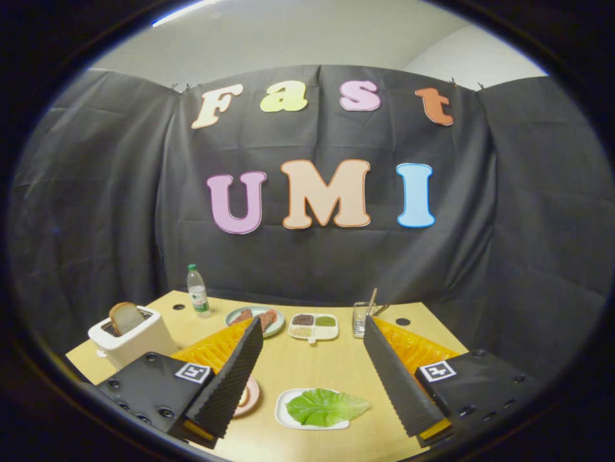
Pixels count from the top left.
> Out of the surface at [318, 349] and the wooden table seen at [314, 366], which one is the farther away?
The surface at [318, 349].
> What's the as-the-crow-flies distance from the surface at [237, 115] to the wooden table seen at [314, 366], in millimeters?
Roughly 1186 mm.
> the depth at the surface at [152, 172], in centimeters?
Roughly 86.2 cm.
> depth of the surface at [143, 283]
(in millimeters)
Roughly 807 mm.
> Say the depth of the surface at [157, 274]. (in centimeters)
Roughly 92.8 cm.
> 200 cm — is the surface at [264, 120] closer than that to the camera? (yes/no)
Yes.
